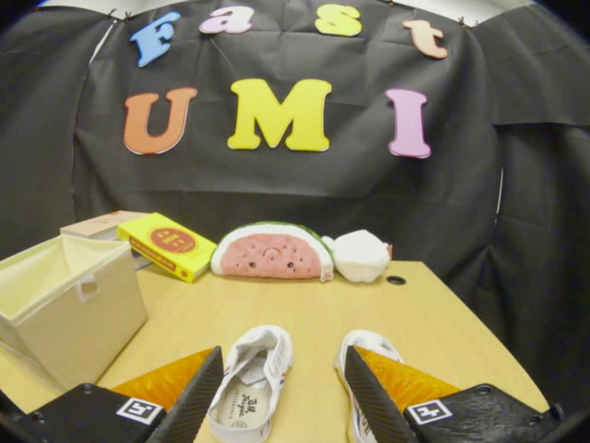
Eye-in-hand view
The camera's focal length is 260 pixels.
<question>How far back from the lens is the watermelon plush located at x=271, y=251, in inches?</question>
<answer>Estimated at 23.5 inches.</answer>
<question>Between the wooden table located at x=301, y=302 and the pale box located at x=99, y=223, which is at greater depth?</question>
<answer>My answer is the pale box.</answer>
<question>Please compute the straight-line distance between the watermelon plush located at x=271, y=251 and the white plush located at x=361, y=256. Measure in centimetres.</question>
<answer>Estimated: 21.3 centimetres.</answer>
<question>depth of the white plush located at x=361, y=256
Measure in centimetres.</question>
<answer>Roughly 59.4 centimetres from the viewpoint.</answer>
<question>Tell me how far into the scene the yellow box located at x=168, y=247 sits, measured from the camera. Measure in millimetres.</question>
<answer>I'd say 605 millimetres.</answer>
